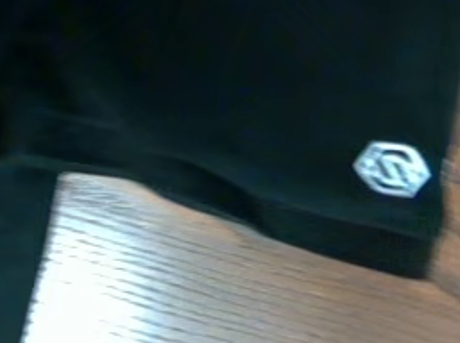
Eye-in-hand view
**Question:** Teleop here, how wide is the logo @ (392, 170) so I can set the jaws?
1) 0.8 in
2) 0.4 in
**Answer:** 1)

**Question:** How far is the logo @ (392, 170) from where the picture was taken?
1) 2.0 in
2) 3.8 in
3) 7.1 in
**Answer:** 3)

